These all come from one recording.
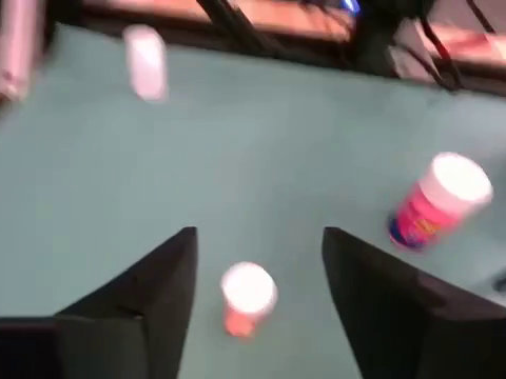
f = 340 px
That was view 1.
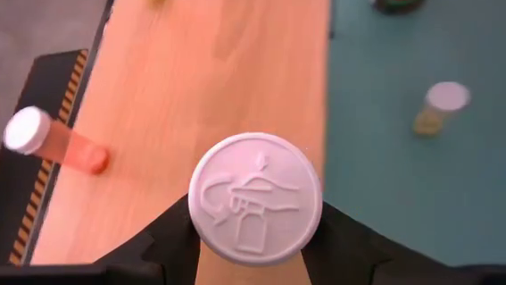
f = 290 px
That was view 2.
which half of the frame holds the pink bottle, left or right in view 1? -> right
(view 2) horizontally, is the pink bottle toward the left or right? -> left
